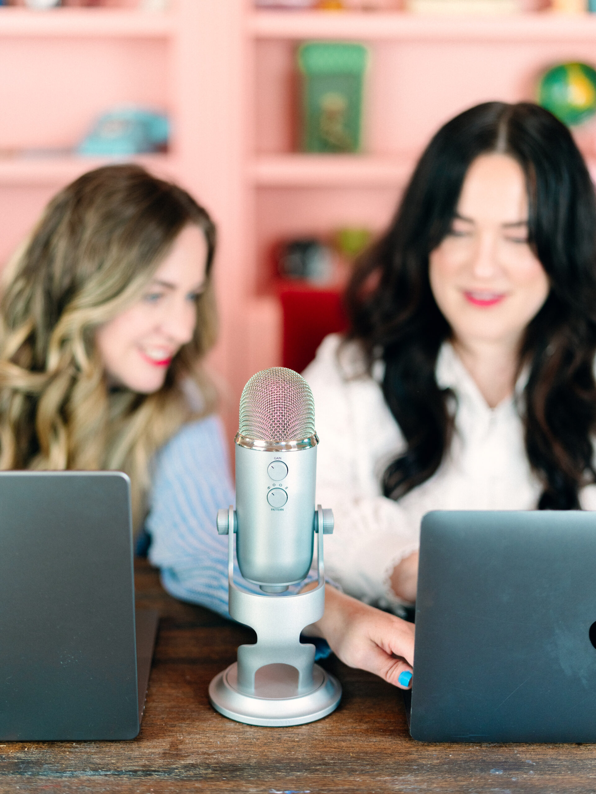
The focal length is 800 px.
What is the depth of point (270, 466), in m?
0.776
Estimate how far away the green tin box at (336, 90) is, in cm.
252.1
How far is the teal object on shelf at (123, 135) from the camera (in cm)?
248.8
